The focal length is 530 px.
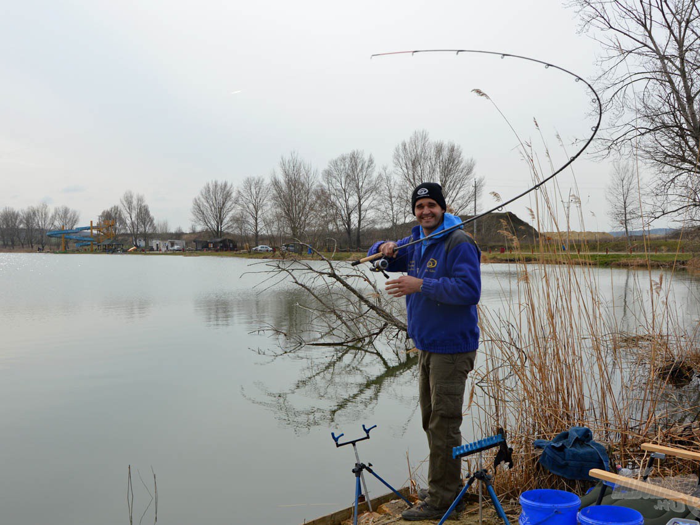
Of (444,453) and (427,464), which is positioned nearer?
(444,453)

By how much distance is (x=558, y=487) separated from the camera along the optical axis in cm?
288

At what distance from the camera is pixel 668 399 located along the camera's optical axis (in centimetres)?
523

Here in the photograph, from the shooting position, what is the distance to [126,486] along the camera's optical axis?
3944 mm

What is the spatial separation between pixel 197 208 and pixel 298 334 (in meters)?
63.1

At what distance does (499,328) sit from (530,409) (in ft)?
2.56

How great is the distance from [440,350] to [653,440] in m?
1.46

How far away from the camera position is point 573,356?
127 inches

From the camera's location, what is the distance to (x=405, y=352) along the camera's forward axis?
8250mm

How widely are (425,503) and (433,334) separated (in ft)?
2.84

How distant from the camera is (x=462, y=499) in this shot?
9.13ft

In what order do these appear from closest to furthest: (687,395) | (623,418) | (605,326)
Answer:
(623,418) < (605,326) < (687,395)

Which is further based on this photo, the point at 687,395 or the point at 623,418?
the point at 687,395

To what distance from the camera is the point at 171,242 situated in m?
76.3

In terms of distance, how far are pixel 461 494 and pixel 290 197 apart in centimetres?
2117

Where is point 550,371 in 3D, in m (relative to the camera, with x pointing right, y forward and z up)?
(1.21, 3.21, -0.66)

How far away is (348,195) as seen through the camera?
146ft

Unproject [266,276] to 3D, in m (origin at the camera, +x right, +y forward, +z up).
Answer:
(-3.40, 21.85, -0.58)

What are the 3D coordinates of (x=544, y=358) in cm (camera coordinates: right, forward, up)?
(117, 319, -57)

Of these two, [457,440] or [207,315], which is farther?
[207,315]

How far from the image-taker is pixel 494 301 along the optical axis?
12.8 m

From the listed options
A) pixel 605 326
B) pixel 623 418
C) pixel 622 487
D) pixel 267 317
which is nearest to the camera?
pixel 622 487

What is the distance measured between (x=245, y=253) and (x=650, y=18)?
37.5 metres
